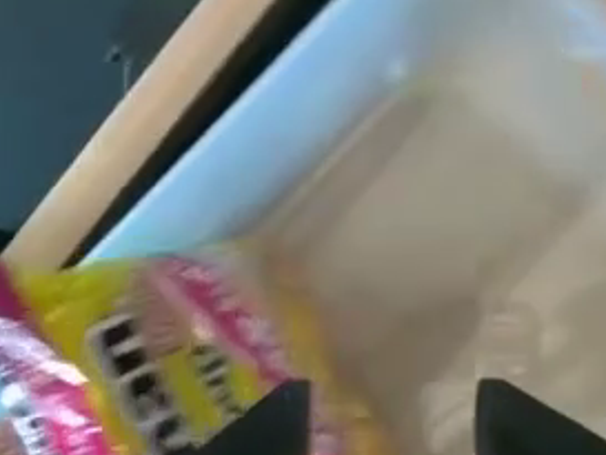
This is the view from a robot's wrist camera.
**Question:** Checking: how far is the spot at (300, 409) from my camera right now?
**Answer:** ~0.092 m

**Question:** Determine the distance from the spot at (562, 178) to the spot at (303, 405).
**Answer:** ~0.160 m

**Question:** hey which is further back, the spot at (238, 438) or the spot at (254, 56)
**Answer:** The spot at (254, 56)

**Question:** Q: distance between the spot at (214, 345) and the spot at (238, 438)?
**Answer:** ~0.096 m

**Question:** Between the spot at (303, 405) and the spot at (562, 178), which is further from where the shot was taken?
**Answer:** The spot at (562, 178)

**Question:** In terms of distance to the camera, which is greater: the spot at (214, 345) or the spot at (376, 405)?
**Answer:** The spot at (376, 405)

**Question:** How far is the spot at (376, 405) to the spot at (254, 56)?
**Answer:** ~0.118 m

